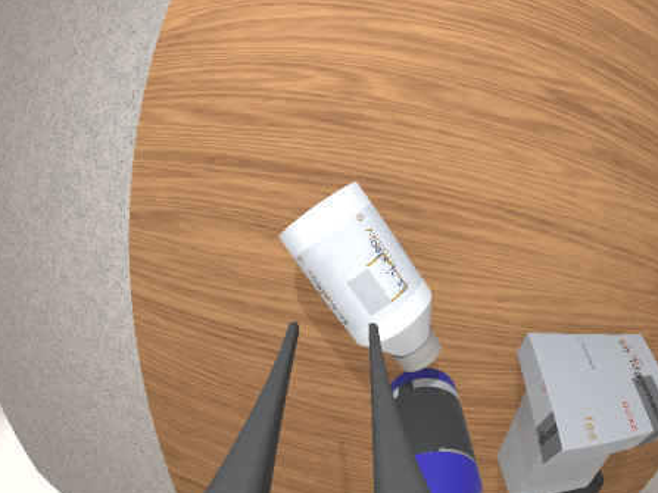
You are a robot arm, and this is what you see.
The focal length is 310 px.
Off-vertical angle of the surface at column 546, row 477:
90 deg
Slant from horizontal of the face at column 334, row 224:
18 deg
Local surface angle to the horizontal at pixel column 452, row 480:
62 deg
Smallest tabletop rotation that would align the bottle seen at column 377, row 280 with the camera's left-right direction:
54 deg
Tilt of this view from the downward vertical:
15 deg
